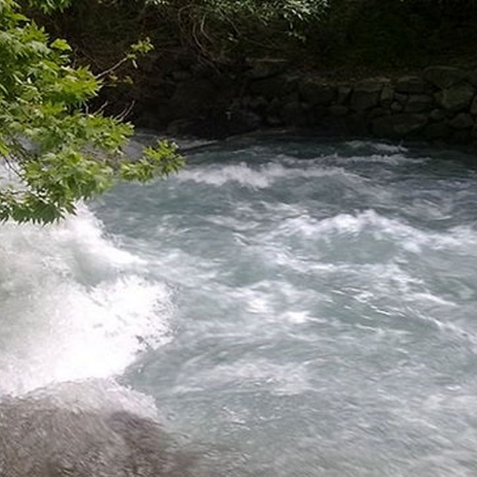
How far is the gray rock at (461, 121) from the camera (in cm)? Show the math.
Opposite edges: (448, 123), (472, 118)
Physical size ~ 33.8 cm
Apparent size = sqrt((472 - 448)**2 + (123 - 118)**2) = 25 px
Focal length ~ 700 px
Depth = focal length * physical size / apparent size = 700 * 33.8 / 25 = 946.4 cm
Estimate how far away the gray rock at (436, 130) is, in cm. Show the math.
Opposite edges: (423, 133), (451, 128)
Physical size ~ 39.4 cm
Apparent size = sqrt((451 - 423)**2 + (133 - 128)**2) = 28 px
Depth = focal length * physical size / apparent size = 700 * 39.4 / 28 = 985.0 cm
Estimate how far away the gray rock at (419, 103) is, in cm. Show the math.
Opposite edges: (405, 104), (431, 103)
Physical size ~ 37.1 cm
Apparent size = sqrt((431 - 405)**2 + (104 - 103)**2) = 26 px
Depth = focal length * physical size / apparent size = 700 * 37.1 / 26 = 998.8 cm
